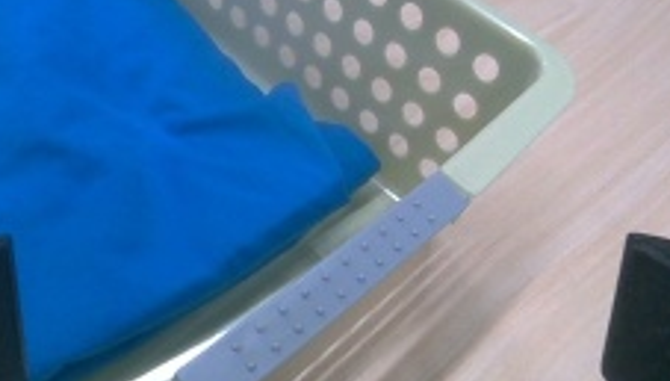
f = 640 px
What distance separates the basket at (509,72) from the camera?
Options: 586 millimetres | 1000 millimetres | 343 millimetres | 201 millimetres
201 millimetres
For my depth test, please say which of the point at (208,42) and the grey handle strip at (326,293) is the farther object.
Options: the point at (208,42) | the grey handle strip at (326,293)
the point at (208,42)
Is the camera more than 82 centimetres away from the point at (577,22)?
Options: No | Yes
No
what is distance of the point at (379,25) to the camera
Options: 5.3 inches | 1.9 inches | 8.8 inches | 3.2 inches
8.8 inches
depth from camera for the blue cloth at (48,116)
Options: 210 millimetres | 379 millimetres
210 millimetres
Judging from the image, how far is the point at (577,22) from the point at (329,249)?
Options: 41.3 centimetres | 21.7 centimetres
21.7 centimetres
